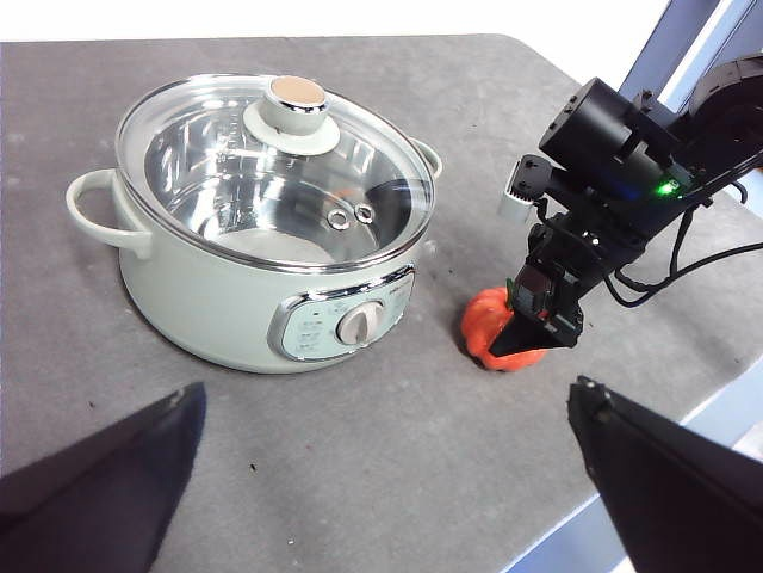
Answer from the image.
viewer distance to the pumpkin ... 486 millimeters
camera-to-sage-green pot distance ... 361 millimeters
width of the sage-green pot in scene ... 238 millimeters
